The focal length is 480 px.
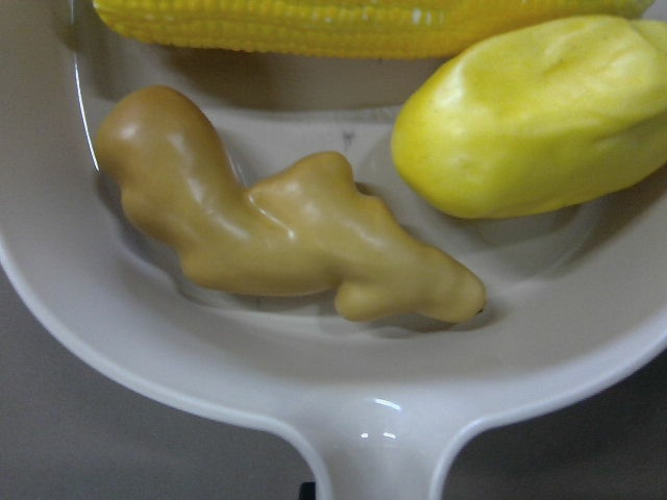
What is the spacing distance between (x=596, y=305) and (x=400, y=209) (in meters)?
0.074

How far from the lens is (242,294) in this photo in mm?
164

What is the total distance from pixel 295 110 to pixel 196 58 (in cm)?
4.2

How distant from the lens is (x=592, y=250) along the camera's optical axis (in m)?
0.175

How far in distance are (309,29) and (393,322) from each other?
0.103m

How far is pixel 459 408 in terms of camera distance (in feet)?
0.449

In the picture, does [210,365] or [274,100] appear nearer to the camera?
[210,365]

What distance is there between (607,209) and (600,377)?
0.240 feet

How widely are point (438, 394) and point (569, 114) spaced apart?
8.9 centimetres

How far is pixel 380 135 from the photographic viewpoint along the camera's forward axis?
185 mm

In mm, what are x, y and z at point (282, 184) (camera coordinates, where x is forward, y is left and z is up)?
(158, 17, 22)

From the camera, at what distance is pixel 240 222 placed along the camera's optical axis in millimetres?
154

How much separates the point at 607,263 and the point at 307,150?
0.373ft

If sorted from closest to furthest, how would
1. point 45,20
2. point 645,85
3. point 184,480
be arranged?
point 645,85 → point 45,20 → point 184,480

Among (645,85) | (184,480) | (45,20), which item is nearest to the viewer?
(645,85)

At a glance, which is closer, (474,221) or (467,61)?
(467,61)

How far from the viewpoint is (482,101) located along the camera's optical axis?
141 millimetres

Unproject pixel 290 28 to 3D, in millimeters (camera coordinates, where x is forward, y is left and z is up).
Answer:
(149, 13, 69)

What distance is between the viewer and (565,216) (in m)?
0.185

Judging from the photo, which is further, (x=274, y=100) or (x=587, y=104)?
(x=274, y=100)

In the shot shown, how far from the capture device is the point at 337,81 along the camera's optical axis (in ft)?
0.604

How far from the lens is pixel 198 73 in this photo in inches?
7.23

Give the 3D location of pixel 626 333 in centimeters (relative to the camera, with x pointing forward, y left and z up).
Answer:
(14.1, -8.5, -2.4)
